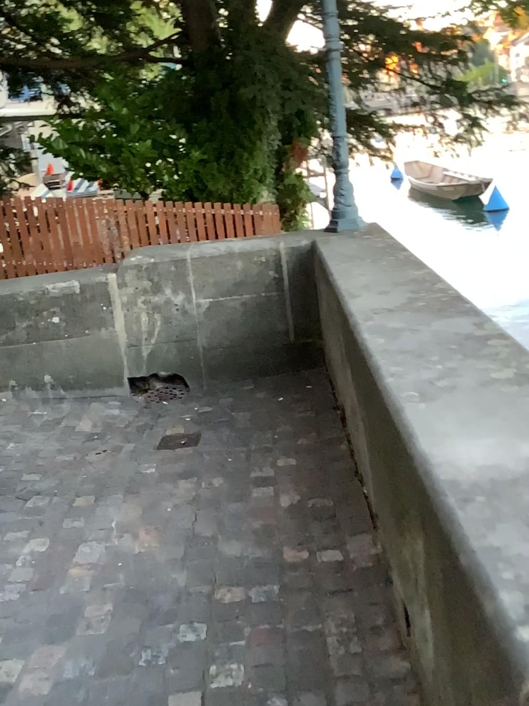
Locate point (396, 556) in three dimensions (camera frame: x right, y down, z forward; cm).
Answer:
(37, 57, 244)

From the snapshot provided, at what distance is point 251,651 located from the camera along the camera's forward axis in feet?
7.76

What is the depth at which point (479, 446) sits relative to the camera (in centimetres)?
176

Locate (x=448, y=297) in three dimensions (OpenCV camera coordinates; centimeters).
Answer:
(67, -20, 306)

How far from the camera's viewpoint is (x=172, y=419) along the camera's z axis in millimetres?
4415

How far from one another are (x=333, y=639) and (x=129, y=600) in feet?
2.26

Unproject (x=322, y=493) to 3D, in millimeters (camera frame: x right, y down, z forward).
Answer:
(225, 551, 3352)

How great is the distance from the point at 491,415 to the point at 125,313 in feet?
10.8

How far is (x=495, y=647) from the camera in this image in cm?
121

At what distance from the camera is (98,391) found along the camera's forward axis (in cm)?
496

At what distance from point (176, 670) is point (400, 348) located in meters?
1.09

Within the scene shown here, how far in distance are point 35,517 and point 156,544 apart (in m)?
0.61

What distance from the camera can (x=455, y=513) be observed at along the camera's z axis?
1.54 metres

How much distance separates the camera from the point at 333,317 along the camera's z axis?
3700mm

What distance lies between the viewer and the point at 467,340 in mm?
2490

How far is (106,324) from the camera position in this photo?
4.93 metres
